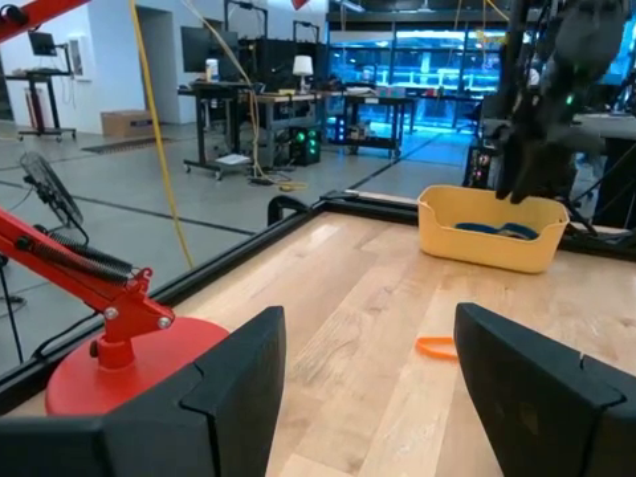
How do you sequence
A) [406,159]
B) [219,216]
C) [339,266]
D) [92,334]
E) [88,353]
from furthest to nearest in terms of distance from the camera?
[406,159], [219,216], [339,266], [92,334], [88,353]

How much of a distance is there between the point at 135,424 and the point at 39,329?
2.24 metres

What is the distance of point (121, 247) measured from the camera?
9.159 ft

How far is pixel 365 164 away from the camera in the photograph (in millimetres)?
4837

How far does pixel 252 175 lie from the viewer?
4796 millimetres

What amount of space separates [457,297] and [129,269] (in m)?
0.37

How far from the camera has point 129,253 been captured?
2.68 metres

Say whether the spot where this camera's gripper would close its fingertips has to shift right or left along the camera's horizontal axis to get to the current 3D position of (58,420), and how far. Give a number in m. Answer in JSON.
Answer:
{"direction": "left", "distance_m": 0.034}

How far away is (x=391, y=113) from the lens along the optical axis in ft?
16.06

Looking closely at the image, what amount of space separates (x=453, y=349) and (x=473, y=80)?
488.5 centimetres

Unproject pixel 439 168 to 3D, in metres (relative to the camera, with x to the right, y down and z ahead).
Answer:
(1.245, -0.713, 4.376)

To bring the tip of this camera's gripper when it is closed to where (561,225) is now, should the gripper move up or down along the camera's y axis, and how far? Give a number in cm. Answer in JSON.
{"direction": "up", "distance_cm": 3.6}

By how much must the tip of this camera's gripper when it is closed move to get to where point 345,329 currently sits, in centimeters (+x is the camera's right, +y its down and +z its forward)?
(1.5, 7.3, 32.8)

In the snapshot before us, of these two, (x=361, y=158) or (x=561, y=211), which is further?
(x=361, y=158)

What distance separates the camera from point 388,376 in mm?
369

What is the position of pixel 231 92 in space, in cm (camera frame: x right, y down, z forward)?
(-86.9, -147.2, 434.6)

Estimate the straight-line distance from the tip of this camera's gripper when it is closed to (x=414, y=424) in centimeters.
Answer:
24.8

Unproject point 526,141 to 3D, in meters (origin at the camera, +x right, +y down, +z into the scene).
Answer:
(0.263, -0.122, 0.532)

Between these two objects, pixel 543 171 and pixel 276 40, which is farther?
pixel 276 40

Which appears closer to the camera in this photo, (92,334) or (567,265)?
(92,334)

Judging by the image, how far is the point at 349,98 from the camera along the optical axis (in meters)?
4.90

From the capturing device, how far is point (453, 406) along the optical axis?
33.7cm

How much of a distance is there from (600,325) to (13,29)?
22.67 inches

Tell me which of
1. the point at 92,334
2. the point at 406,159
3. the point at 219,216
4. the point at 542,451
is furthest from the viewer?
the point at 406,159

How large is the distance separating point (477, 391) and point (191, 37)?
4910 millimetres

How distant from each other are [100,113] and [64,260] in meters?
5.96

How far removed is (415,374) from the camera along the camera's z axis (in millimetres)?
373
